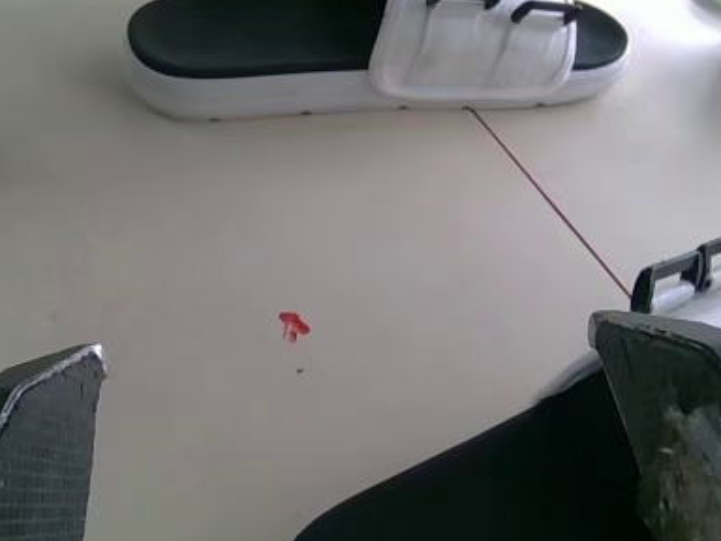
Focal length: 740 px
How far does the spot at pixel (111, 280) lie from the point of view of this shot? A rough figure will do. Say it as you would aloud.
two hundred seventy-eight millimetres
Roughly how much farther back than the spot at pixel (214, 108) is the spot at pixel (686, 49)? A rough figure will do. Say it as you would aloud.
one hundred fifteen millimetres
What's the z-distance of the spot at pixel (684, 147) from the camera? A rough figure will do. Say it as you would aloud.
three hundred ninety millimetres
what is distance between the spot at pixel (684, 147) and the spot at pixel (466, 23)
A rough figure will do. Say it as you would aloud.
one hundred thirty-three millimetres
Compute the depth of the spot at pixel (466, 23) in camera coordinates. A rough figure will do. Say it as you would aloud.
three hundred forty-seven millimetres
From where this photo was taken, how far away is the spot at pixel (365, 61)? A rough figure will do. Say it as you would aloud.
three hundred fifty-three millimetres
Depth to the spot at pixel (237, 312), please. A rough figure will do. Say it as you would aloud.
two hundred seventy-six millimetres
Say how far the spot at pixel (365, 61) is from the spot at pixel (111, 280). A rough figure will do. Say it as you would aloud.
one hundred sixty millimetres
